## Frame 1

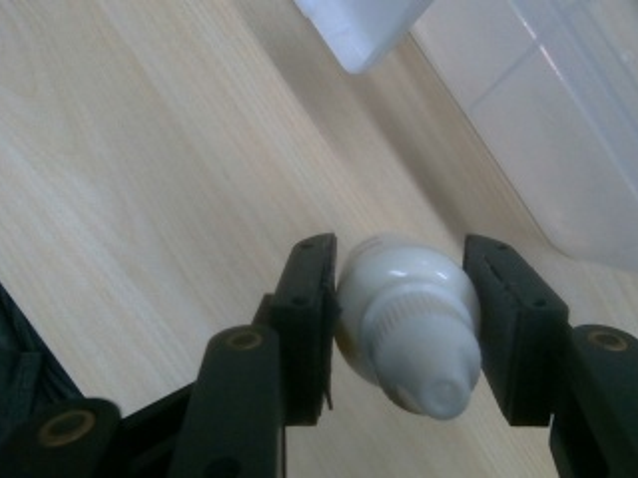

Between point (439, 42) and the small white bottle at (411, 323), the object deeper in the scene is point (439, 42).
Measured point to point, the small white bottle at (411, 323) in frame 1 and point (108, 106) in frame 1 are 0.177 m apart.
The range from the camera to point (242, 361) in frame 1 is 0.066 m.
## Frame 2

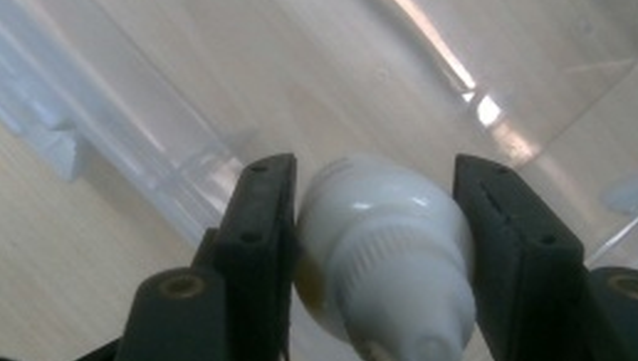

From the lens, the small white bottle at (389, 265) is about 0.076 m away.
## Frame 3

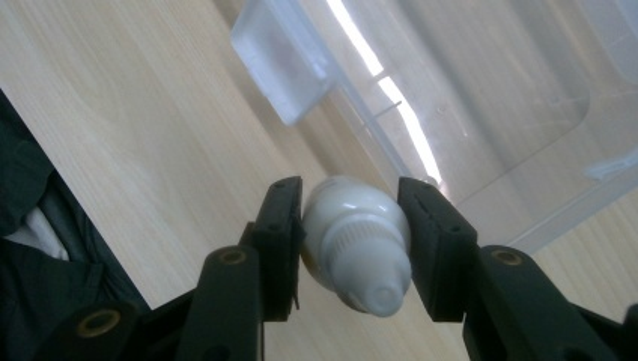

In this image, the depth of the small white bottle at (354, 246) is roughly 0.075 m.
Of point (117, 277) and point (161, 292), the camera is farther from point (117, 277).
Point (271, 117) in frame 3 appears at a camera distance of 0.259 m.
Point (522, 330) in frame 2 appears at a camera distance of 0.076 m.
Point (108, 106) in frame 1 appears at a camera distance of 0.195 m.
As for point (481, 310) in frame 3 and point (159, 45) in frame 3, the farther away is point (159, 45) in frame 3.
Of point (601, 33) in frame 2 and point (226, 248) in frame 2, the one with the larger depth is point (601, 33) in frame 2.
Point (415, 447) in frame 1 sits 0.198 m from the camera.
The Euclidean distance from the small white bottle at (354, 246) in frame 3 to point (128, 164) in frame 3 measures 0.245 m.
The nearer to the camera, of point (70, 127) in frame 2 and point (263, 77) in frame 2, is point (70, 127) in frame 2.
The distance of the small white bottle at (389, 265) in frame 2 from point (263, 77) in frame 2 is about 0.172 m.
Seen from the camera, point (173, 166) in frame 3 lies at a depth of 0.260 m.
